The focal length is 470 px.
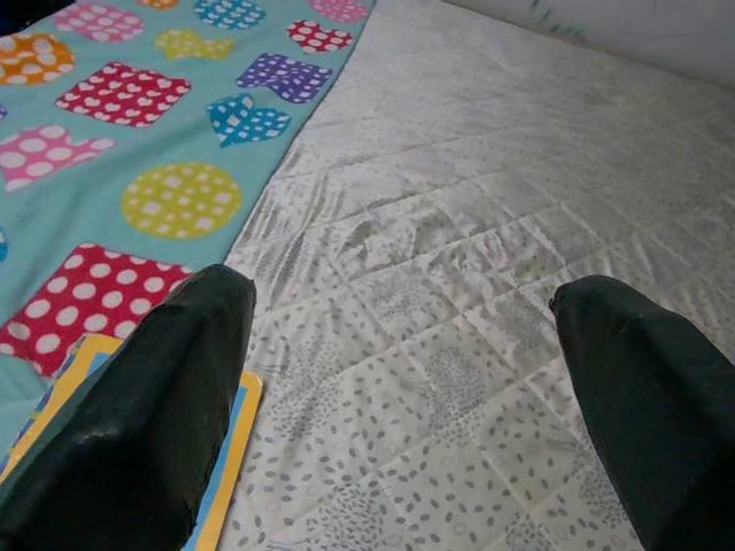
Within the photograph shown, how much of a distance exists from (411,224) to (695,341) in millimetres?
562

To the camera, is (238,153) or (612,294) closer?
(612,294)

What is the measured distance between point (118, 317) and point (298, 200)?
0.851ft

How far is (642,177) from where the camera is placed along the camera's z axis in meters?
0.84

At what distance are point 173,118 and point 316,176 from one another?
21.7 centimetres

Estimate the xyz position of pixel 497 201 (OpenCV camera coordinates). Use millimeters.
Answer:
(194, -107, 697)

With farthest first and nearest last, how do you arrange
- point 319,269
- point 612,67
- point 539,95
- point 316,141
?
point 612,67 > point 539,95 > point 316,141 > point 319,269

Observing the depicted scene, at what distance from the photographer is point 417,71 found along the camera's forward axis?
91.2 cm

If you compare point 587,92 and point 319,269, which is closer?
point 319,269

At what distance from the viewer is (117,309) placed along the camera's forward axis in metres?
0.45

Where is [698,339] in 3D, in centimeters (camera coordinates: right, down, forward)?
(4.9, 1.0, 7.0)

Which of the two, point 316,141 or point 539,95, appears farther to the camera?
point 539,95

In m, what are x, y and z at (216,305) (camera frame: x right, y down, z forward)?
(-0.026, 0.006, 0.078)

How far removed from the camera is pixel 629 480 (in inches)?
3.01

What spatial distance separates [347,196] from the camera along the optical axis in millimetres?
636

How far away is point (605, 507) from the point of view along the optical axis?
1.415ft

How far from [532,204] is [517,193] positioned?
0.03m

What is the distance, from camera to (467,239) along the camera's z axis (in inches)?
24.81

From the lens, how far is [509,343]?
0.53 m

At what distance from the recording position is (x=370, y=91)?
826mm

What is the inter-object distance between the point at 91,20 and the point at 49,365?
636 mm

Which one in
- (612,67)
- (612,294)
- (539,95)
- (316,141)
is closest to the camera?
(612,294)

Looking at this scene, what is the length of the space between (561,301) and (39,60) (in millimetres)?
824
